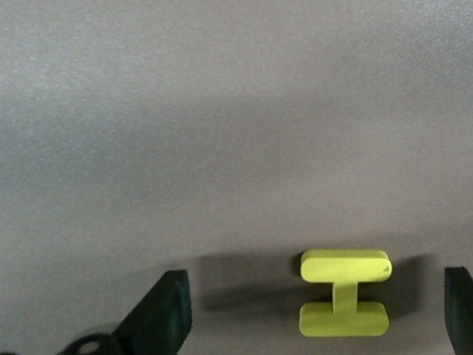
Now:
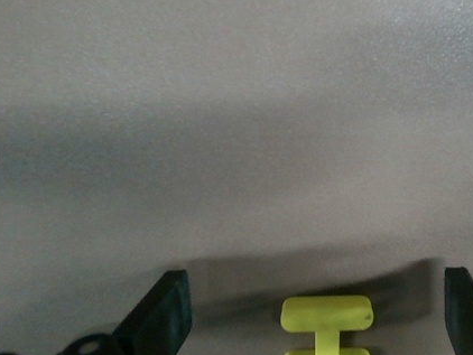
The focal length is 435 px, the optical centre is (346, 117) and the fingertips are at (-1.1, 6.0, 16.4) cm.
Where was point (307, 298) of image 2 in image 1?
[326, 250]
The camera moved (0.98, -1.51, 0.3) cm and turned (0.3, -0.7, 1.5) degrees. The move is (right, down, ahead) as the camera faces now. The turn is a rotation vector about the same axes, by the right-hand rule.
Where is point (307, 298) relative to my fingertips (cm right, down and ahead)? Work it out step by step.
Match in image 1: (326, 250)
Lens distortion: small
With the camera's turn undone = (326, 250) rotated by (-0.3, 0.7, -1.5) degrees = (335, 253)
Shift in y = 253 - 298 = -45 px
Pixels from centre = 253 - 117 = 136 px
Depth = (focal length · move down - pixels from centre · move ahead) / shift = (435 · (-1.51) - 136 · 0.3) / (-45) = (-656.85 - 40.8) / (-45) = -697.65 / (-45) = 15.5 cm
Right of the camera = (x - centre x) · depth / focal length = (307 - 346) · 15.5 / 435 = -1.4 cm
Down from the camera = (y - centre y) · depth / focal length = (298 - 117) · 15.5 / 435 = 6.4 cm
From the fingertips = (right, down, depth) - fingertips = (-1.4, 6.4, 15.5) - (-1.1, 6.0, 16.4) = (-0.3, 0.4, -0.9) cm
Between the fingers? yes
